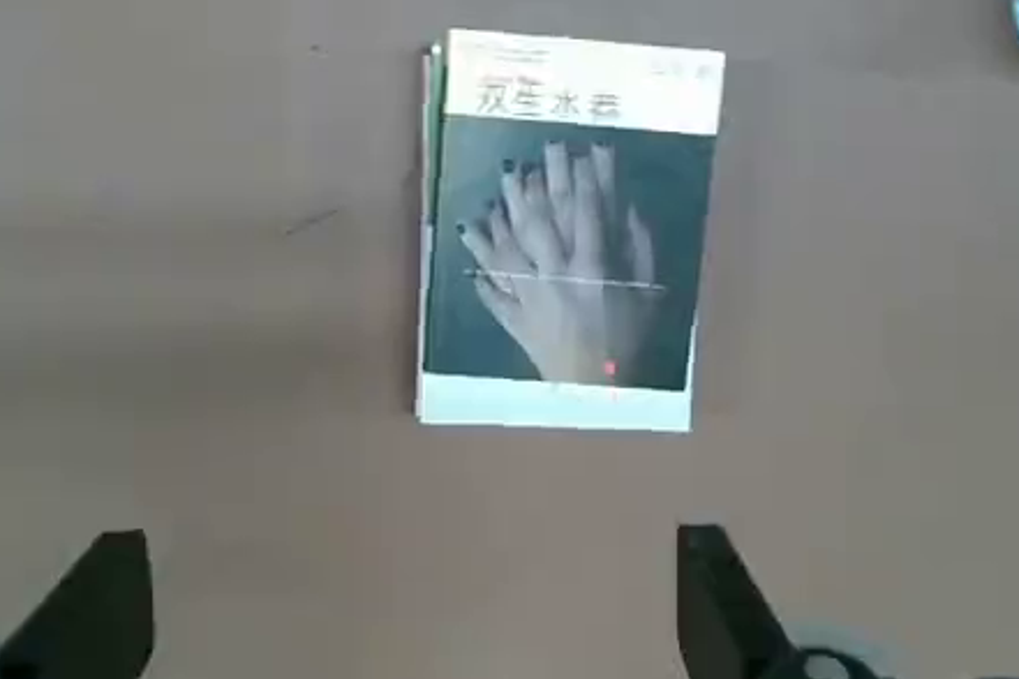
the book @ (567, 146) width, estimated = 0.171 metres.
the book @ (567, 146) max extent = 0.242 metres.
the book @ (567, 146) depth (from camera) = 0.538 metres.
